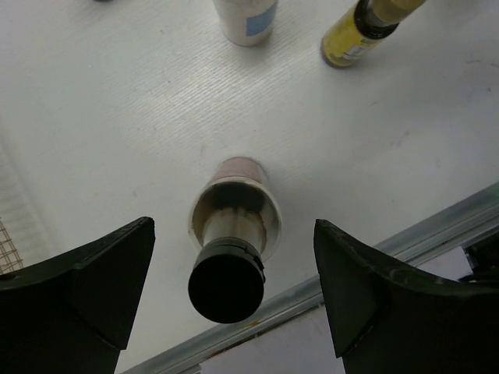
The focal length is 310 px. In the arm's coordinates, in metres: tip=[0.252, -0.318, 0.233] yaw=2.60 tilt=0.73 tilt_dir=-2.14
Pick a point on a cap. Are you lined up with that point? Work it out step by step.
Cap: pixel (226, 282)
Where the gripper would land if lowered straight down: (233, 204)
Offset right in the image: about -0.002 m
Offset up in the image: about -0.019 m
Image right, in the arm's axes = (cos(yaw), sin(yaw)) = (cos(2.60), sin(2.60)) = (-0.857, 0.516)
Image up, in the arm's axes = (-sin(yaw), cos(yaw)) = (-0.516, -0.857)
Move = offset right * image right + offset up * image up = -0.002 * (-0.857, 0.516) + (-0.019) * (-0.516, -0.857) = (0.012, 0.015) m
Goal = tip + move = (0.252, -0.318) + (0.012, 0.015) = (0.264, -0.303) m
Distance to move = sqrt(0.012^2 + 0.015^2) = 0.019 m
Lined up (within 0.02 m)? 0.019 < 0.02, so yes
